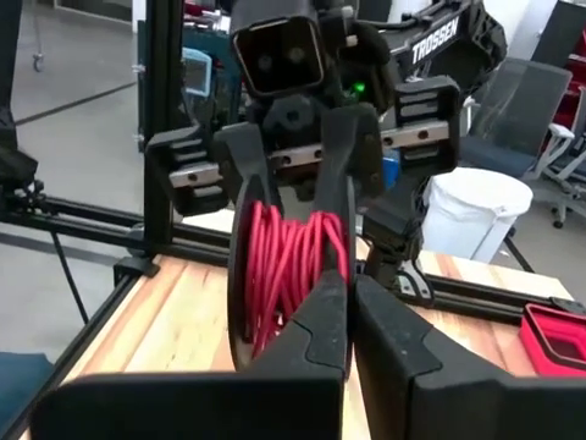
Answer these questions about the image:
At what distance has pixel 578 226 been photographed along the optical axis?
122.99 inches

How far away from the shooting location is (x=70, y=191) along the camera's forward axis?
2190 millimetres

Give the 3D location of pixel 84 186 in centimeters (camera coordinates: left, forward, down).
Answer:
(115.9, 225.4, -18.7)

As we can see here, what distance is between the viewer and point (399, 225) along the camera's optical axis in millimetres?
558

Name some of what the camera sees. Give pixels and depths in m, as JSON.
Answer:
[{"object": "coil", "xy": [283, 271], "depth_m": 0.117}]

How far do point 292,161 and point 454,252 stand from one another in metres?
1.723

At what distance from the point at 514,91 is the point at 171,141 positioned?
3.023 metres

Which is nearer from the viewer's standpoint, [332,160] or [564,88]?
[332,160]

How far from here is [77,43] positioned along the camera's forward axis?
5.268 metres

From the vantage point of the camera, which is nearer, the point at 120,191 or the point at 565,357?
the point at 565,357

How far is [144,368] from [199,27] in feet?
6.939

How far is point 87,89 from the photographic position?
3707 millimetres

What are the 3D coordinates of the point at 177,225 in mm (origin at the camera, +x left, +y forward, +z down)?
(195, 680, 9)

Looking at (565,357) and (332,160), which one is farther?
(565,357)

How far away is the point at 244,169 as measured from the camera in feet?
0.650

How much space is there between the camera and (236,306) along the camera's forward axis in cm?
11.9

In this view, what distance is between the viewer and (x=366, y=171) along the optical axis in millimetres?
211

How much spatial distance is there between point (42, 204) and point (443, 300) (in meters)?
0.674
